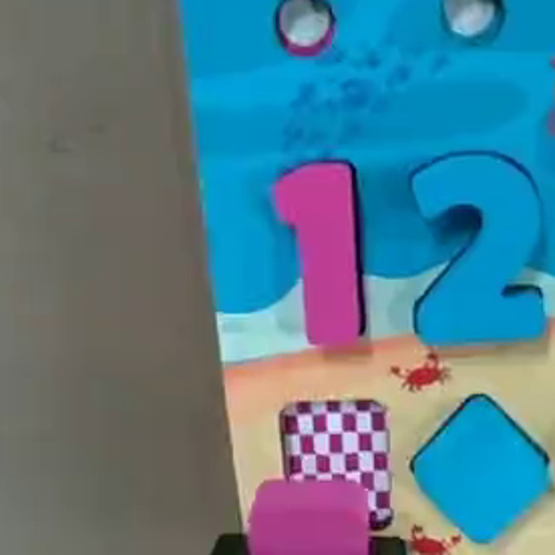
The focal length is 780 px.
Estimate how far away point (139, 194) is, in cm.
16.7
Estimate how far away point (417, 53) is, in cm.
15.1
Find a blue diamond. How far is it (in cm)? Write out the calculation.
Pixel: (479, 469)
Opposite edges: (440, 429), (524, 513)
Span in the image = sqrt((524 - 440)**2 + (513 - 429)**2) = 119 px
True span ~ 2.6 cm
Distance from the camera = focal length * true span / span in the image = 780 * 2.6 / 119 = 17.0 cm
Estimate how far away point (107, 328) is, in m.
0.176
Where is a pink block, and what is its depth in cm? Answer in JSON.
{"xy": [308, 533], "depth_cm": 13.8}
